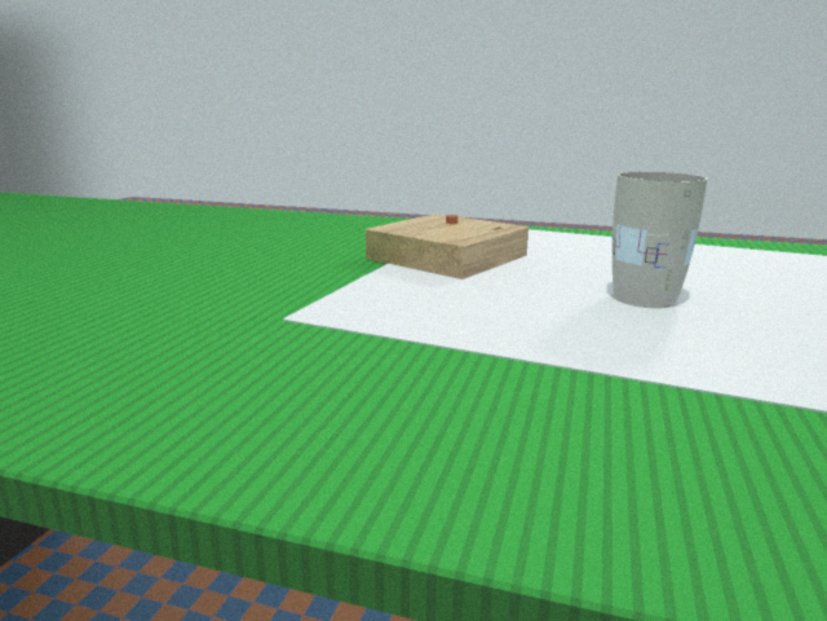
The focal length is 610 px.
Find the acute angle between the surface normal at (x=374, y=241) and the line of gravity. about 90 degrees
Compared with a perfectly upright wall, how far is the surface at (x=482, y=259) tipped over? about 0 degrees
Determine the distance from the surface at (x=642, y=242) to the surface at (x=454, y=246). about 0.18 m
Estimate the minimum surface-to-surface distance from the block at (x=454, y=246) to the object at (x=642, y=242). about 0.13 m
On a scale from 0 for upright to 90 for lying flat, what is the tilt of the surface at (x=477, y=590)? about 1 degree
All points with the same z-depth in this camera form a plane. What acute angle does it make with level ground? about 71 degrees
